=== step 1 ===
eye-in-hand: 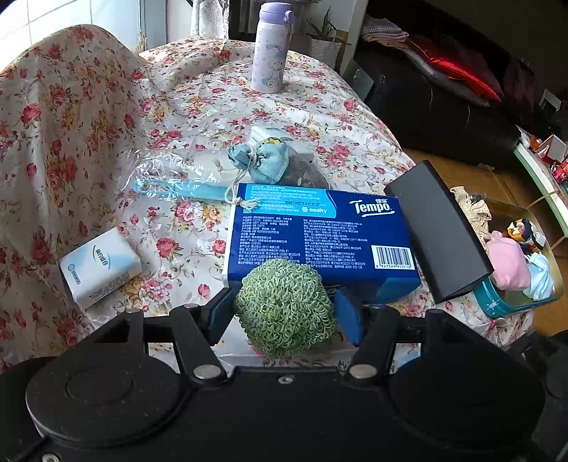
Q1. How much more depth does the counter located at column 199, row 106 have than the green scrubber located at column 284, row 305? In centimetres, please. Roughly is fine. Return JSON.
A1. {"answer_cm": 26}

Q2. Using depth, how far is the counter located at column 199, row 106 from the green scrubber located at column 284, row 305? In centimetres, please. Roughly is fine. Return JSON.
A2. {"answer_cm": 39}

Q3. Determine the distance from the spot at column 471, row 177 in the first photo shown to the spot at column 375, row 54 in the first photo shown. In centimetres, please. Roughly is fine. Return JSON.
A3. {"answer_cm": 77}

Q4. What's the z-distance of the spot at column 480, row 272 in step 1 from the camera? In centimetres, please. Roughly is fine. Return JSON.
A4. {"answer_cm": 20}

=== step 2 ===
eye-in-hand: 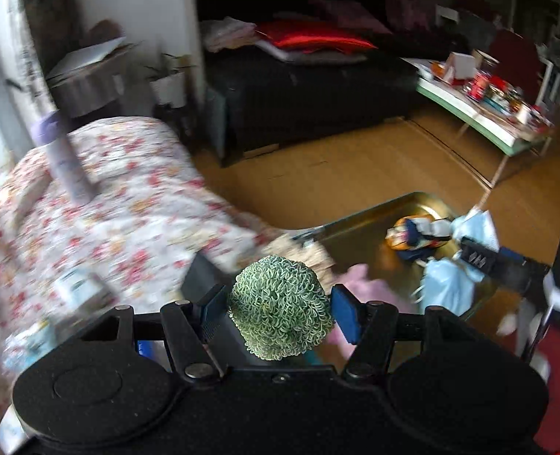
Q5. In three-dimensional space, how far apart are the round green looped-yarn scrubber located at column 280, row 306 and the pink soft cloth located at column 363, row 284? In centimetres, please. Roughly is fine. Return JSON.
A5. {"answer_cm": 16}

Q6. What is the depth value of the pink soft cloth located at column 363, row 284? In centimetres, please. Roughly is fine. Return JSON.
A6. {"answer_cm": 26}

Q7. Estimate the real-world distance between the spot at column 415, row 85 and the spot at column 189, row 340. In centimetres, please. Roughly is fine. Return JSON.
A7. {"answer_cm": 145}

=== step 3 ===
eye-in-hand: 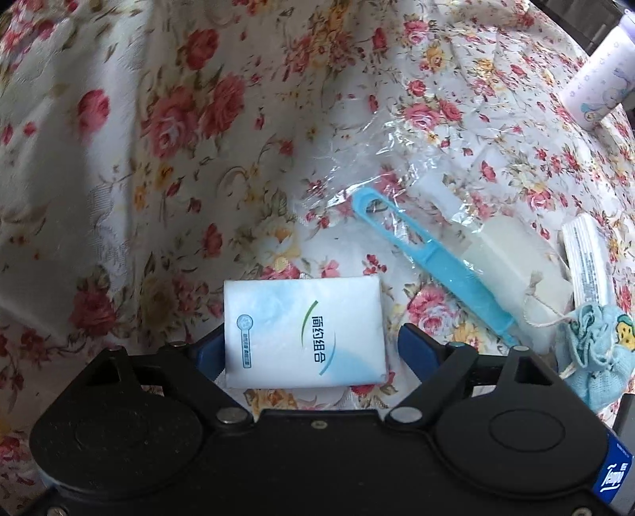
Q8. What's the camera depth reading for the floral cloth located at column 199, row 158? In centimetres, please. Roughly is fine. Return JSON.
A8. {"answer_cm": 11}

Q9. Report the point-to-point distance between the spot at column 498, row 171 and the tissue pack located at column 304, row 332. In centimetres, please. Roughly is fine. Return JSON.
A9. {"answer_cm": 17}

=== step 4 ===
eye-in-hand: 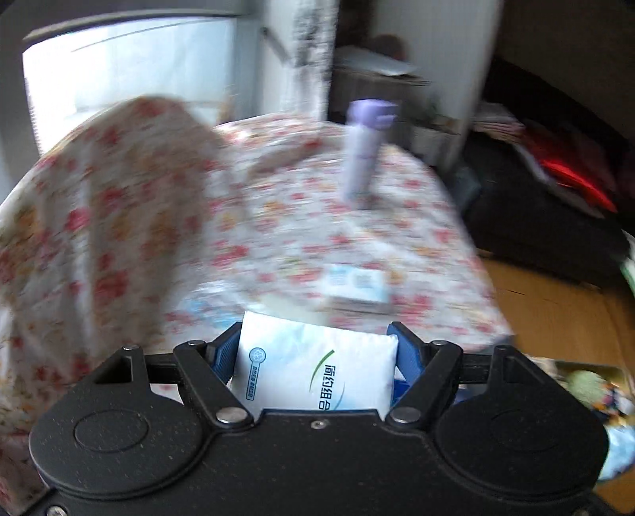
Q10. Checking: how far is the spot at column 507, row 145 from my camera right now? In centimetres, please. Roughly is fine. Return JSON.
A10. {"answer_cm": 101}

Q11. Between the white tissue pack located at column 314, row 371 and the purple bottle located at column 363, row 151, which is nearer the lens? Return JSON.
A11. {"answer": "white tissue pack"}

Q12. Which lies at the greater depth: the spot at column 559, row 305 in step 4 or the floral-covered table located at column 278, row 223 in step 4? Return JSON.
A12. {"answer": "spot at column 559, row 305 in step 4"}

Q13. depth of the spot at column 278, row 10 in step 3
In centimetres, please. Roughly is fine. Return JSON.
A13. {"answer_cm": 10}

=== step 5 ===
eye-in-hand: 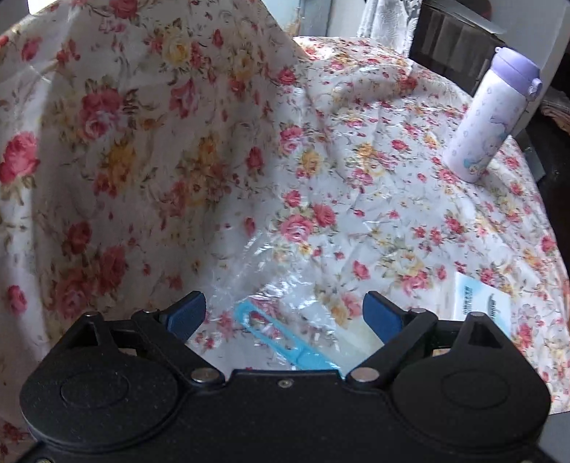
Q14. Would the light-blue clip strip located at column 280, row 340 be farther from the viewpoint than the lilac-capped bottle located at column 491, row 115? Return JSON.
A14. {"answer": false}

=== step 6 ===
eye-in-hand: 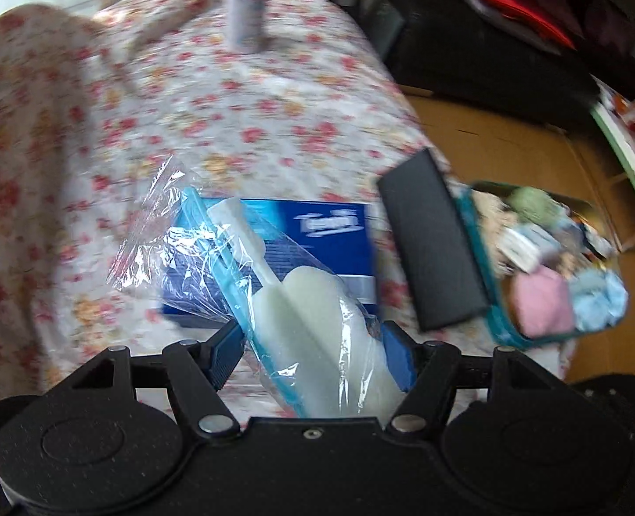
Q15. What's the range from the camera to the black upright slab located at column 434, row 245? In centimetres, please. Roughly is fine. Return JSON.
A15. {"answer_cm": 27}

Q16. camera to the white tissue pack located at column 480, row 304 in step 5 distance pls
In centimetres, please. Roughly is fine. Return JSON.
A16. {"answer_cm": 16}

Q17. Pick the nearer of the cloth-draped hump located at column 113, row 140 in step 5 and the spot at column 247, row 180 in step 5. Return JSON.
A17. {"answer": "cloth-draped hump located at column 113, row 140 in step 5"}

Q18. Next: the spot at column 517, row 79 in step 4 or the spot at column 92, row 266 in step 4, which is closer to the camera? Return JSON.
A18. {"answer": "spot at column 92, row 266 in step 4"}

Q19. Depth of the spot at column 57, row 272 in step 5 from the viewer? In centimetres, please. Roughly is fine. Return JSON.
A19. {"answer_cm": 9}

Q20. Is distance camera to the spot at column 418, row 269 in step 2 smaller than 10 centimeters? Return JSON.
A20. {"answer": false}

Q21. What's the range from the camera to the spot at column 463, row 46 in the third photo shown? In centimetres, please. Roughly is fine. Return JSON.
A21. {"answer_cm": 23}

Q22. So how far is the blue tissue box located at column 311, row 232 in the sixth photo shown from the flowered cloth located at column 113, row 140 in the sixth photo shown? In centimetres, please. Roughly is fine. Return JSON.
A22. {"answer_cm": 28}

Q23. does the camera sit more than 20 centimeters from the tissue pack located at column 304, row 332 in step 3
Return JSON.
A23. {"answer": false}

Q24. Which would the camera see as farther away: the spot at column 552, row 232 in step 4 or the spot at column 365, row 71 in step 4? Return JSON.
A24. {"answer": "spot at column 552, row 232 in step 4"}

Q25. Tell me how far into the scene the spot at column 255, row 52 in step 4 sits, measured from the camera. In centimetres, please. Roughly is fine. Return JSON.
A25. {"answer_cm": 99}

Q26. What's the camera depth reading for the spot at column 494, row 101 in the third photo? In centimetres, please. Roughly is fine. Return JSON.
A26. {"answer_cm": 20}

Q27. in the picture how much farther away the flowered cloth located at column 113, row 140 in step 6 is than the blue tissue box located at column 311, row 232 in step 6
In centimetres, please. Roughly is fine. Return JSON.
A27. {"answer_cm": 9}

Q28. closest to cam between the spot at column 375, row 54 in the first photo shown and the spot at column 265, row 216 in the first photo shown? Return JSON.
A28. {"answer": "spot at column 265, row 216 in the first photo shown"}

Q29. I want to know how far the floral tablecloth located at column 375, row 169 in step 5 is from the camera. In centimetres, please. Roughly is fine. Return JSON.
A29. {"answer_cm": 27}

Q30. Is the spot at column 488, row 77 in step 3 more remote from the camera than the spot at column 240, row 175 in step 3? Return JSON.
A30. {"answer": true}

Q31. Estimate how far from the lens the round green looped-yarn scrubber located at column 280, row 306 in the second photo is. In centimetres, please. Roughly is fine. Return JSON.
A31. {"answer_cm": 12}

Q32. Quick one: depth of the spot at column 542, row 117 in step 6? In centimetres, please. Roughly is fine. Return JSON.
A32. {"answer_cm": 103}

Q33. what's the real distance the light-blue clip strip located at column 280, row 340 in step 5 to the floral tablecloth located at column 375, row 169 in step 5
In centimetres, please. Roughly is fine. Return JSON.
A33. {"answer_cm": 20}

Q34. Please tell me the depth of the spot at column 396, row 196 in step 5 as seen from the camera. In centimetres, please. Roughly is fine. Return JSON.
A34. {"answer_cm": 25}

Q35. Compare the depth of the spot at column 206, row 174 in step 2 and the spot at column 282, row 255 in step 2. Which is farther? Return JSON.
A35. {"answer": "spot at column 206, row 174 in step 2"}

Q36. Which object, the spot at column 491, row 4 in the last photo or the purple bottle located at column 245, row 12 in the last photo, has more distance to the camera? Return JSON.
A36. {"answer": "spot at column 491, row 4 in the last photo"}

